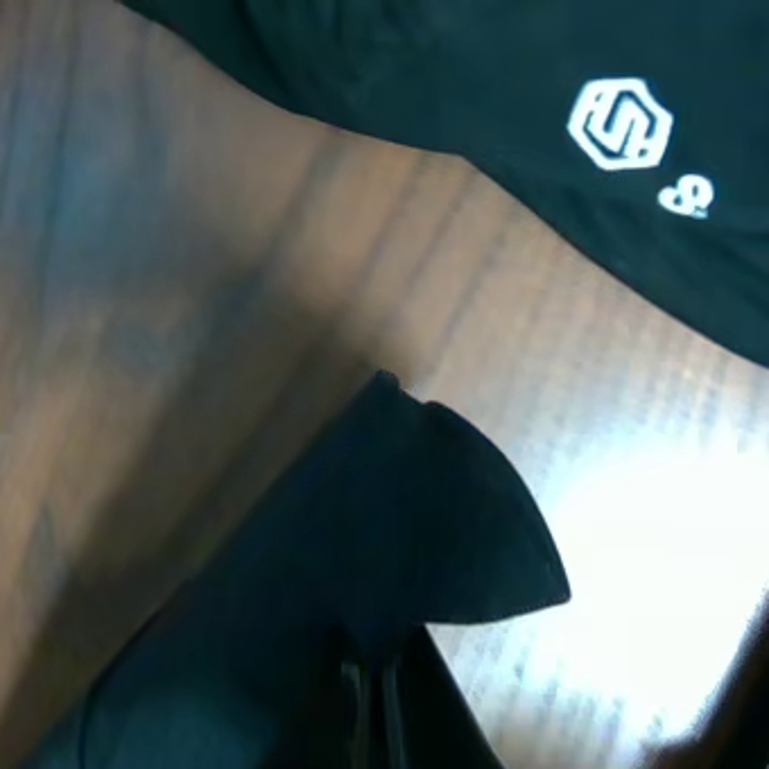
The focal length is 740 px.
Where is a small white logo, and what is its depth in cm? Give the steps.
Location: (618, 125)
Edges: (568, 128), (672, 121)
Apparent span = sqrt((672 - 568)^2 + (128 - 121)^2) = 104 px
Actual span ≈ 2.5 cm
Distance = focal length * actual span / apparent span = 740 * 2.5 / 104 = 17.8 cm
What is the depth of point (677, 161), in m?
0.18
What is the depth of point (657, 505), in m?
0.20
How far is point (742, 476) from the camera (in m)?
0.20
